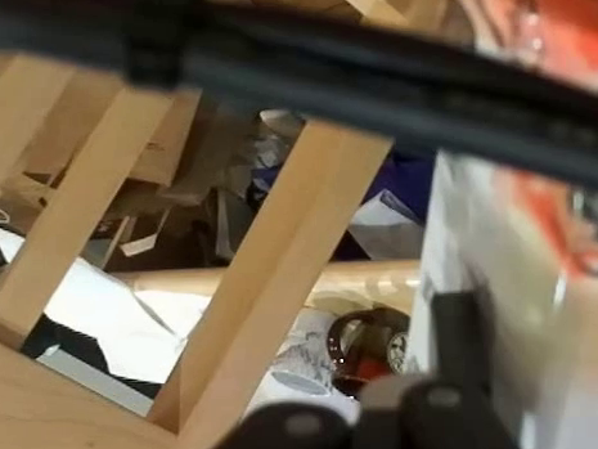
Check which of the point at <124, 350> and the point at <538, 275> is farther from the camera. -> The point at <124, 350>.
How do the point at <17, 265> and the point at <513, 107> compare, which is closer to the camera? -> The point at <513, 107>.
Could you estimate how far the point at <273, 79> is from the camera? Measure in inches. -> 3.9 inches.
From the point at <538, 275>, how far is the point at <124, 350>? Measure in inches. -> 76.8 inches.
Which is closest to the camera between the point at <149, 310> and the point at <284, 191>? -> The point at <284, 191>.
